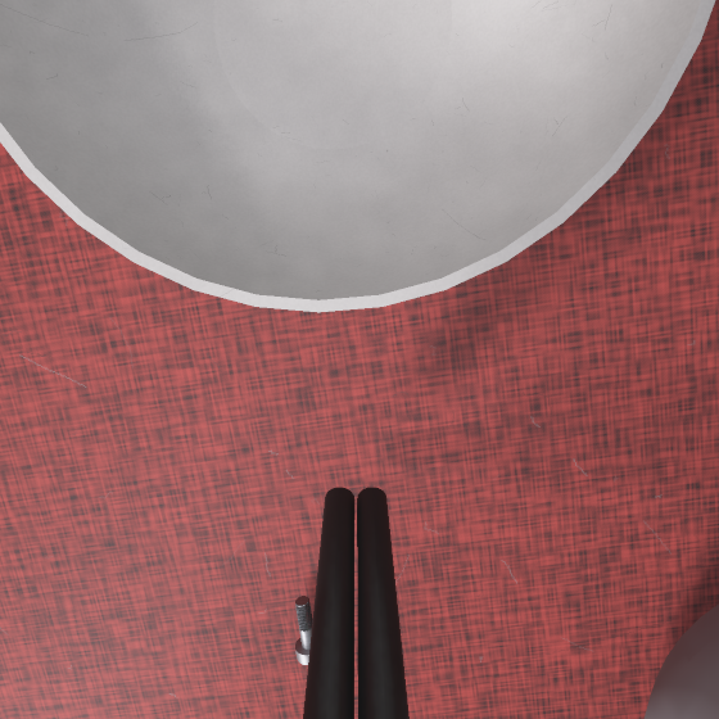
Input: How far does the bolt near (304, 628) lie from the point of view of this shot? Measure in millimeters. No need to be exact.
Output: 175 millimetres
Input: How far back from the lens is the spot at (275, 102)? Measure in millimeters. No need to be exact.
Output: 146 millimetres
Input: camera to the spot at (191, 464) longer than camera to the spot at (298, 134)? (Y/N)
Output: Y
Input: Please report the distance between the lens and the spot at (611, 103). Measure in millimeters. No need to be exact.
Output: 109 millimetres
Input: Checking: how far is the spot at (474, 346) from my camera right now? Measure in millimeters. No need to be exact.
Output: 162 millimetres
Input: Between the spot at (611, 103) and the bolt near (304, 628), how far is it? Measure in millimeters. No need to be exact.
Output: 203 millimetres
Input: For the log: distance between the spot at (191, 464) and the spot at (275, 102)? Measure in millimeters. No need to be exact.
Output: 136 millimetres
